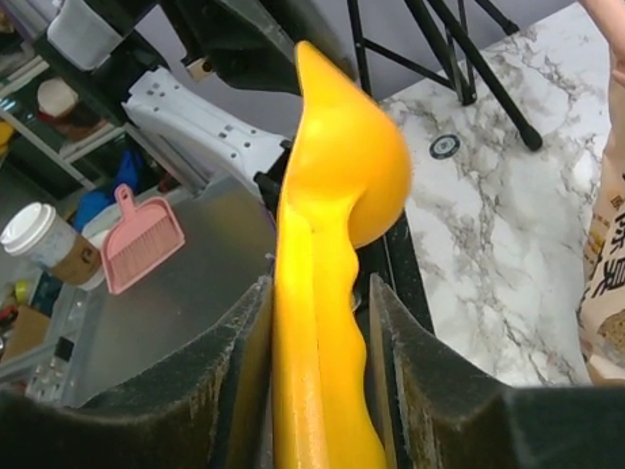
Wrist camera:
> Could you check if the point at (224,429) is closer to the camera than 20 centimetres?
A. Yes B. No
A
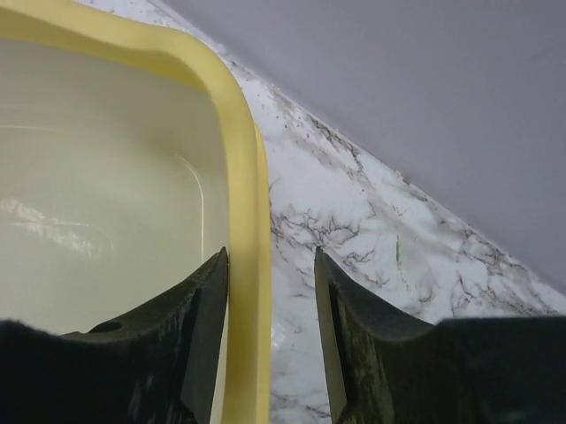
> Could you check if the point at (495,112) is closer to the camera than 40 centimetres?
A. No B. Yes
B
